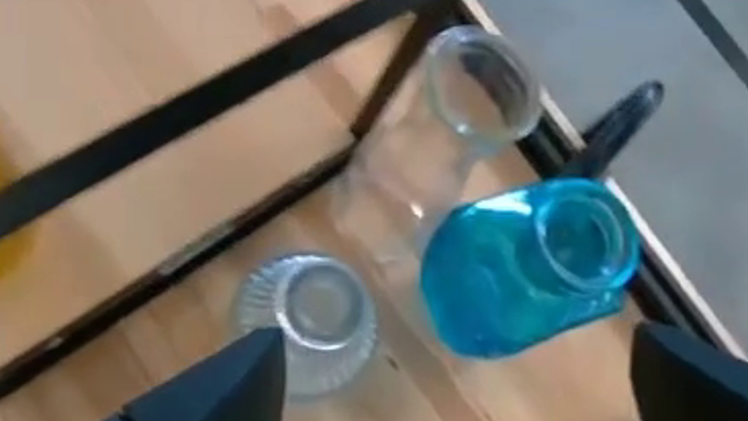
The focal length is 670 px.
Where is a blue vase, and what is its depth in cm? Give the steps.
Location: (528, 270)
Edge pixels: (501, 195), (557, 334)
Size in pixels = sqrt((557 - 501)^2 + (334 - 195)^2) = 150 px
Real size: about 6.3 cm
Depth = focal length * real size / size in pixels = 670 * 6.3 / 150 = 28.1 cm
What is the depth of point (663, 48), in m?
1.670
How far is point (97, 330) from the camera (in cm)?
30.1
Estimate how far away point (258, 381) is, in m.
0.089
